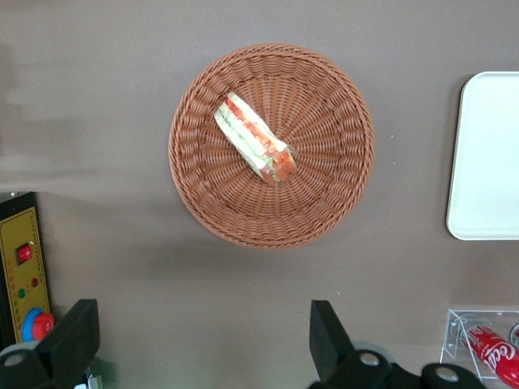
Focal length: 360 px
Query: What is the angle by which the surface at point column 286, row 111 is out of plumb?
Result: about 86°
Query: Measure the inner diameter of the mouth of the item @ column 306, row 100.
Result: about 27 cm
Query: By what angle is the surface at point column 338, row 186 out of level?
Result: about 54°
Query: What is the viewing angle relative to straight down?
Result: about 12°
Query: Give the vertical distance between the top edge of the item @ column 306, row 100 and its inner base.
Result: about 5 cm
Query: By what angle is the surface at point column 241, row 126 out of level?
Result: about 50°
